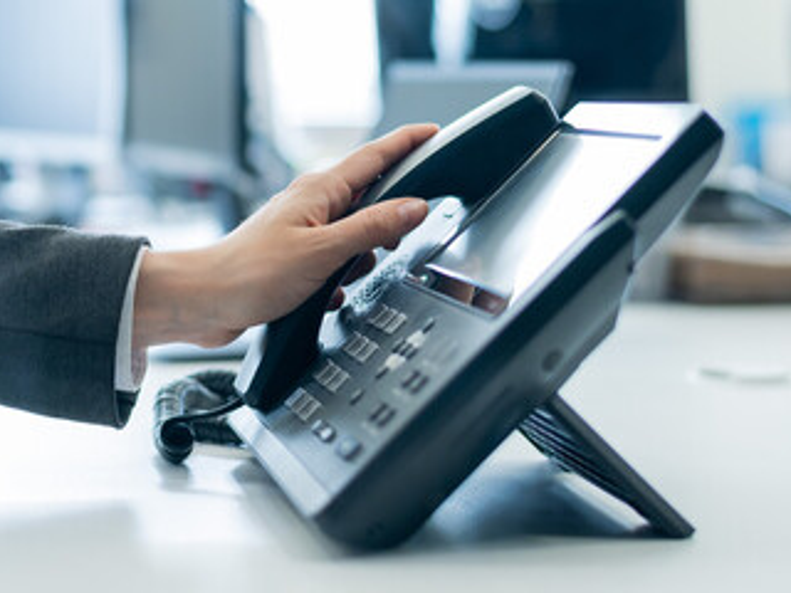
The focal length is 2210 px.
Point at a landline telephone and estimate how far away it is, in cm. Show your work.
Location: (473, 315)
Edges: (295, 502), (676, 107)
Size in the image = √((676 − 295)² + (502 − 107)²) = 549 px
Physical size ≈ 21.0 cm
Depth = focal length × physical size ÷ size in the image = 2210 × 21.0 ÷ 549 = 84.5 cm
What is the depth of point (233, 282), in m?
0.916
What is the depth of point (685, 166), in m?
0.825
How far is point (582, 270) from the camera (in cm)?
79.6
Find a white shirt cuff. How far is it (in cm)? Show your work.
Location: (124, 344)
Edges: (127, 391), (139, 250)
Size in the image = √((139 − 127)² + (391 − 250)²) = 142 px
Physical size ≈ 5.9 cm
Depth = focal length × physical size ÷ size in the image = 2210 × 5.9 ÷ 142 = 91.8 cm
